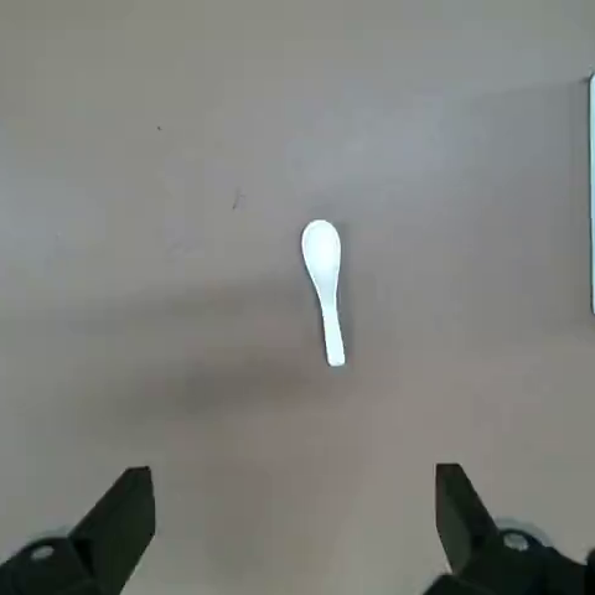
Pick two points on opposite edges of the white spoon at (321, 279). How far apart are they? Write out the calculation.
Physical size: about 12.4 cm
Endpoints: (319, 219), (325, 345)
Size in the image = sqrt((325 - 319)^2 + (345 - 219)^2) = 126 px
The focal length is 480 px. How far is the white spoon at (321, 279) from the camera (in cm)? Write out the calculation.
Distance = focal length * physical size / size in the image = 480 * 12.4 / 126 = 47.2 cm
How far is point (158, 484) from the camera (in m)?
0.51
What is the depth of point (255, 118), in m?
0.45
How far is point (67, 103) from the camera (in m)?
0.44
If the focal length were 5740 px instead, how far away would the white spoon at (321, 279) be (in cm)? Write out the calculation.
Distance = focal length * physical size / size in the image = 5740 * 12.4 / 126 = 564.9 cm
